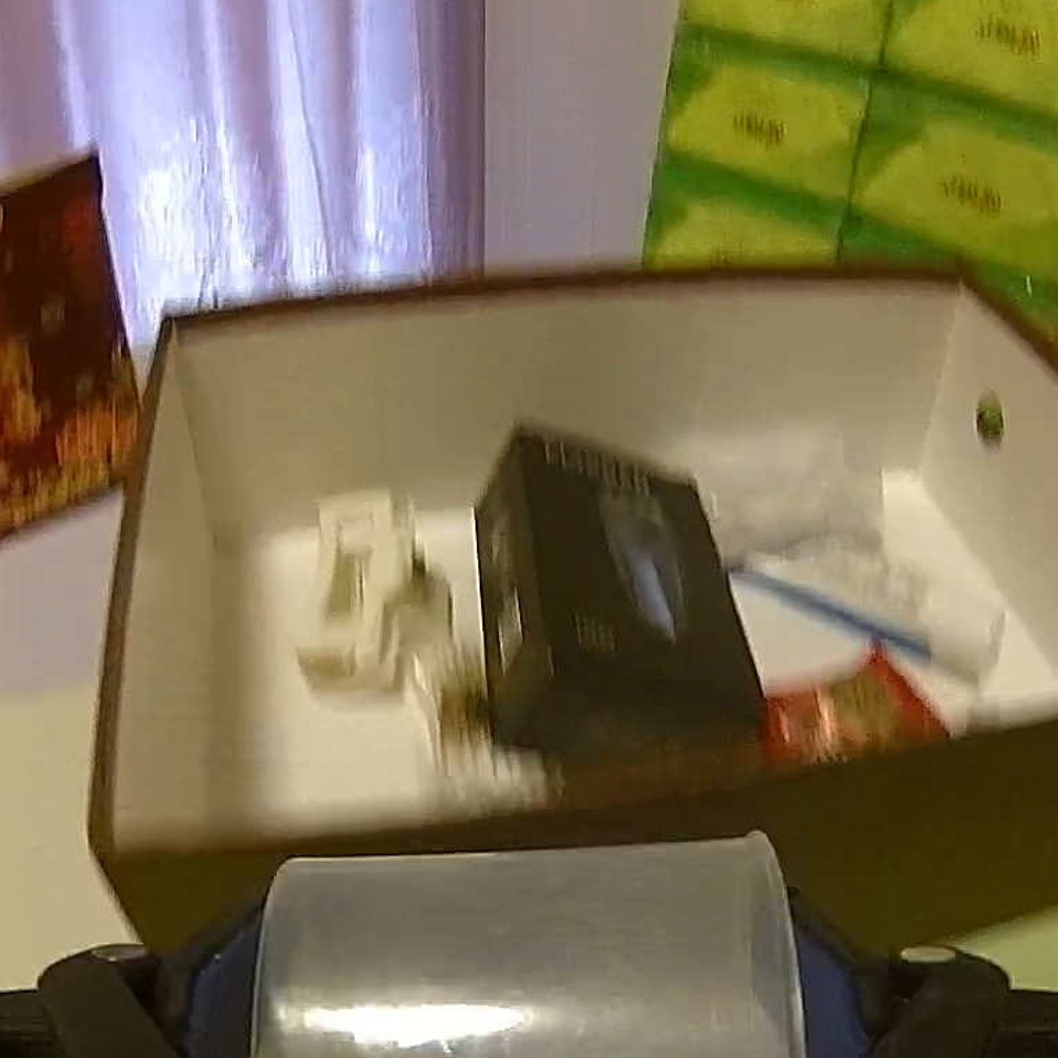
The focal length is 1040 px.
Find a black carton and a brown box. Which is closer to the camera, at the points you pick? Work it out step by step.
Black carton: at (605, 601), depth ≈ 33.2 cm
Brown box: at (907, 351), depth ≈ 43.7 cm
Compare the depths: 33.2 < 43.7
Closer: black carton
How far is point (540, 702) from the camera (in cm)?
31.1
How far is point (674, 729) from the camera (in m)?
0.33
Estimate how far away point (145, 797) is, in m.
0.23
